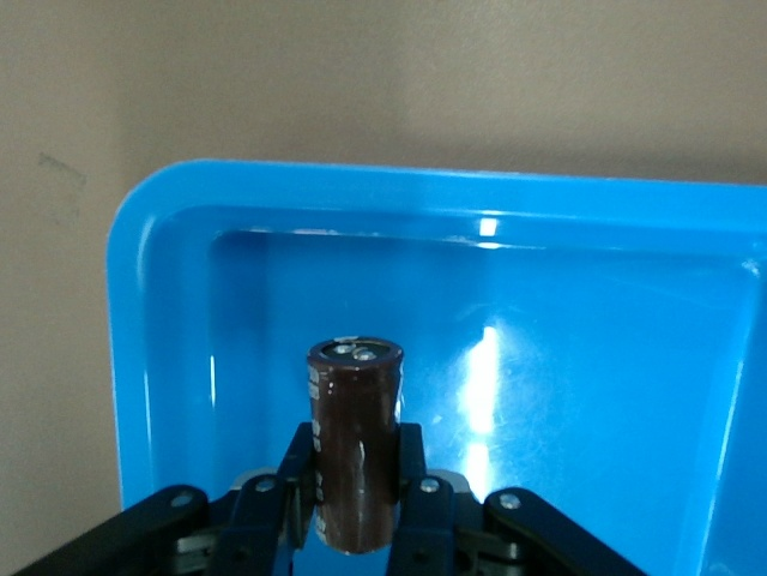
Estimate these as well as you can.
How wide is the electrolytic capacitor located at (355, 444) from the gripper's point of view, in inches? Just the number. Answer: 1.0
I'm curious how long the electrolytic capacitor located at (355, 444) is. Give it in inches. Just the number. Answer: 2.6
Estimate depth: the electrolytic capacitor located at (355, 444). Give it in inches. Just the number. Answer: 5.3
